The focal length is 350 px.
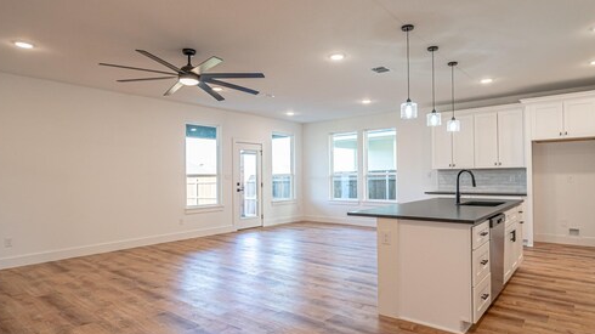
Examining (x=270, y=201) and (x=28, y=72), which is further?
(x=270, y=201)

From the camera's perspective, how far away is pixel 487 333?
2.67 meters

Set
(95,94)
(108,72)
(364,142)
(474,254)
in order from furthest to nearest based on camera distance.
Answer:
(364,142), (95,94), (108,72), (474,254)

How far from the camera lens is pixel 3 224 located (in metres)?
5.08

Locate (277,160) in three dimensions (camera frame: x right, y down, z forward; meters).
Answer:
(-0.51, -0.16, 9.36)

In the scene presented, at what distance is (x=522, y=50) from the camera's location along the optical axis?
4045 mm

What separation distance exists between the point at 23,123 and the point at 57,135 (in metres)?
0.43

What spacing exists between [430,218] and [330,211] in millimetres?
6434

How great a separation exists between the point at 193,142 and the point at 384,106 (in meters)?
4.08

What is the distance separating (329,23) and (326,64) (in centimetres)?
127

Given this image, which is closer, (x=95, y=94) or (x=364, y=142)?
(x=95, y=94)

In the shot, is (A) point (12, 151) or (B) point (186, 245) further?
(B) point (186, 245)

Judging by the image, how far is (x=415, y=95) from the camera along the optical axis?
6401 millimetres

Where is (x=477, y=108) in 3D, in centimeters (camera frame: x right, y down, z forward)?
(337, -109, 645)

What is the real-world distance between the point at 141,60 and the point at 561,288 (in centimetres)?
546

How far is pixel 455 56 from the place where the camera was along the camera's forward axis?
4.24 m

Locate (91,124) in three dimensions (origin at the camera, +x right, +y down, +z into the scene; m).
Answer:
(-3.34, -0.69, 5.94)

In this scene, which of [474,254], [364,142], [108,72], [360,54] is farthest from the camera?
[364,142]

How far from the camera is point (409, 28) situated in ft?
11.2

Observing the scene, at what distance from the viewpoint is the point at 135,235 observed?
6.39m

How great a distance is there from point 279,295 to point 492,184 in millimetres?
4960

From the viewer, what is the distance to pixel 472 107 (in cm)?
686

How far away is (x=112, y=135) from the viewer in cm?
617
